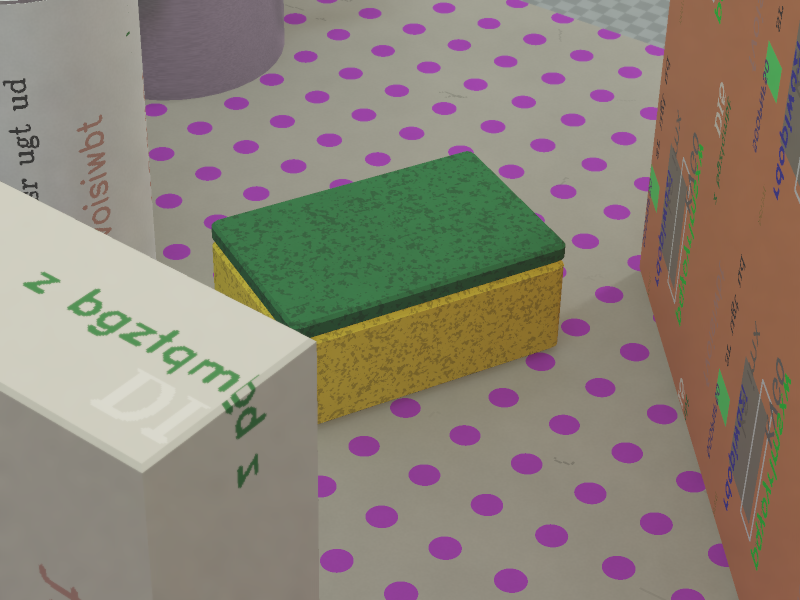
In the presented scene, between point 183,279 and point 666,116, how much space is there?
0.294 metres

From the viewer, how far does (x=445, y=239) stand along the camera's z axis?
567 millimetres

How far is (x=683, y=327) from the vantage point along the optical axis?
1.841ft

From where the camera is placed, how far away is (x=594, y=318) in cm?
60.2

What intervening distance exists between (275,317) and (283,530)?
0.233m

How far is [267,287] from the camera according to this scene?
546 millimetres

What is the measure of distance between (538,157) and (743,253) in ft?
0.634

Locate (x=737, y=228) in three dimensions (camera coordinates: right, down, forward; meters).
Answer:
(0.086, -0.018, 0.495)

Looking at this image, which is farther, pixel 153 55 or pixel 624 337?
pixel 153 55

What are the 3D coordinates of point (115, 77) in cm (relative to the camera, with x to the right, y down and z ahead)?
(-8.0, -6.2, 54.6)

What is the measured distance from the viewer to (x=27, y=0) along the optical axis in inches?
20.27

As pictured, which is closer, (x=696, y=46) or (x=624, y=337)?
(x=696, y=46)

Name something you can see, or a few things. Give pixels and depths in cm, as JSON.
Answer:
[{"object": "sponge", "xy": [399, 278], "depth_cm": 55.1}]

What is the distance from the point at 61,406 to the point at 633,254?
0.370 meters

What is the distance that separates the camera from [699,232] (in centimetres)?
53.7

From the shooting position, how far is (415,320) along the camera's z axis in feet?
1.813

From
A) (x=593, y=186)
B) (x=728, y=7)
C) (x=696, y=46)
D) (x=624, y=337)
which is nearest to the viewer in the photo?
(x=728, y=7)

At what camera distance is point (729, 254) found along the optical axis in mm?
504
